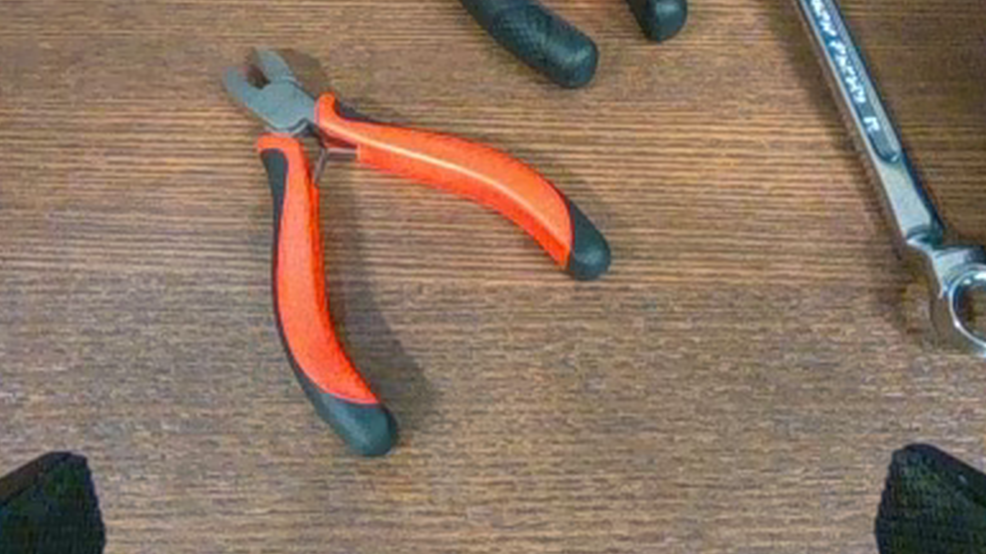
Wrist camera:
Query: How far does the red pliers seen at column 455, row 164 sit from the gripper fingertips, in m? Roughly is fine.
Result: The red pliers seen at column 455, row 164 lies roughly 0.11 m from the fingertips.
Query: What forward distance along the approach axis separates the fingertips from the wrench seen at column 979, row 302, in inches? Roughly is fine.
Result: The approach-axis offset between the TCP and the wrench seen at column 979, row 302 is 4 in.
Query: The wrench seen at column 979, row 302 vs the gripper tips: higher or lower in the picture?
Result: The wrench seen at column 979, row 302 is higher in the picture.
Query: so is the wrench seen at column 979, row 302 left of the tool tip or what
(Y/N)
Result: N
